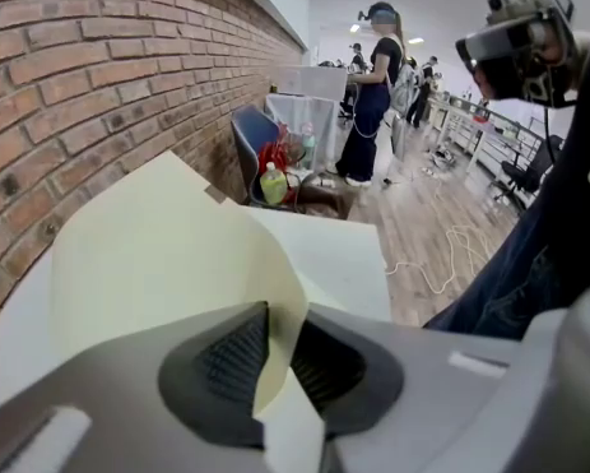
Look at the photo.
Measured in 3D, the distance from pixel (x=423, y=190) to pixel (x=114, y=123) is 7.6 feet.
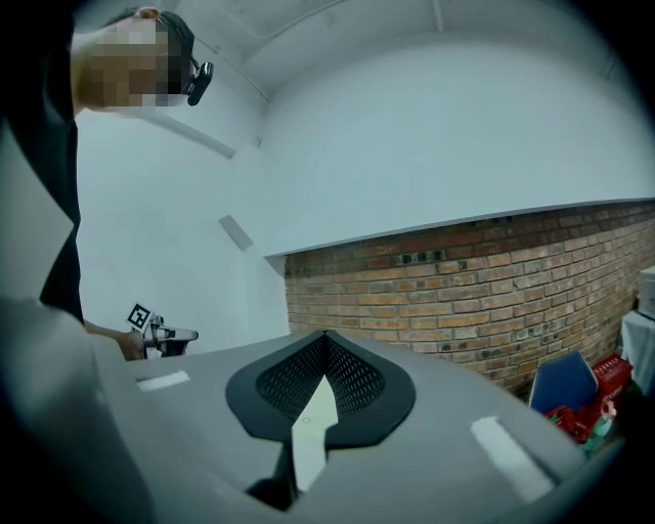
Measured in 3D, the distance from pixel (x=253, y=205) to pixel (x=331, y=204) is 1.7 feet.
